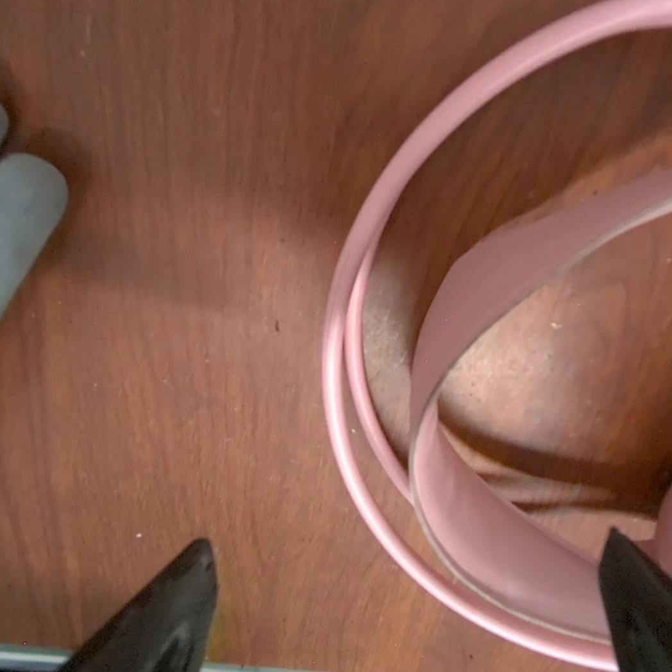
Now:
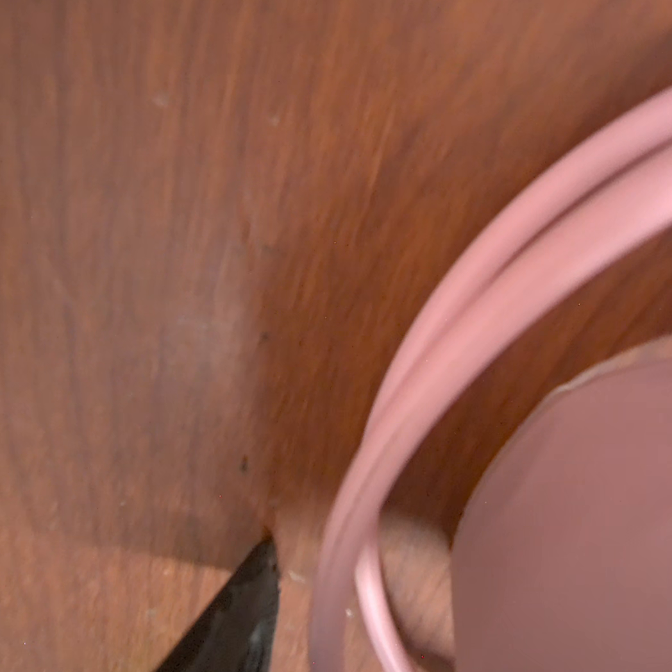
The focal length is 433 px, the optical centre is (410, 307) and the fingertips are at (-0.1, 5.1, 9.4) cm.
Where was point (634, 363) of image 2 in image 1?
[502, 235]
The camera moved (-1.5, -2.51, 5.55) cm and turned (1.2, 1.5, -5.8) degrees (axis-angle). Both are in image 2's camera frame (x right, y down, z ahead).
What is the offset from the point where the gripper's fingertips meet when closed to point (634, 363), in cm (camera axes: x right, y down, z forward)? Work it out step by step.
Same point in image 1: (502, 235)
Lens distortion: small
Without the rotation = (502, 235) rotated by (-1.2, -1.5, 5.8) degrees = (496, 254)
Disparity in x = 496 − 634 = -138 px
Pixels from centre = 496 − 410 = 86 px
Depth = (focal length × move right − pixels from centre × move ahead) / disparity = (433 × (-1.5) − 86 × 5.55) / (-138) = (-649.5 − 477.3) / (-138) = -1126.8 / (-138) = 8.2 cm
Right of the camera = (x − centre x) × depth / focal length = (634 − 410) × 8.2 / 433 = 4.2 cm
Down from the camera = (y − centre y) × depth / focal length = (363 − 307) × 8.2 / 433 = 1.1 cm
Offset = (right, down, depth) − fingertips = (4.2, 1.1, 8.2) − (-0.1, 5.1, 9.4) = (4.3, -4.0, -1.2) cm
Would closing now pinch that exact spot? no
